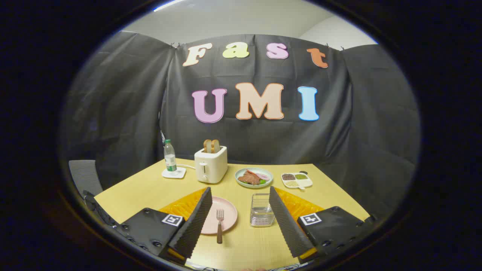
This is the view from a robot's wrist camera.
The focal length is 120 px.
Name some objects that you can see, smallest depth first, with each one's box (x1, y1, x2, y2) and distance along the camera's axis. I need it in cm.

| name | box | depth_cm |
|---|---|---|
| pink plate | [201, 196, 238, 234] | 29.3 |
| white divided tray | [281, 172, 313, 190] | 53.8 |
| white toaster | [194, 146, 227, 183] | 54.0 |
| plastic bottle | [164, 139, 177, 171] | 56.9 |
| plate of food | [281, 172, 313, 190] | 57.3 |
| plate of food | [235, 167, 273, 188] | 57.8 |
| bread slice | [203, 139, 212, 153] | 62.8 |
| bread slice | [211, 139, 220, 153] | 64.5 |
| colorful letter sign | [298, 87, 319, 121] | 81.3 |
| colorful letter sign | [235, 82, 284, 120] | 82.7 |
| colorful letter sign | [192, 88, 227, 123] | 87.8 |

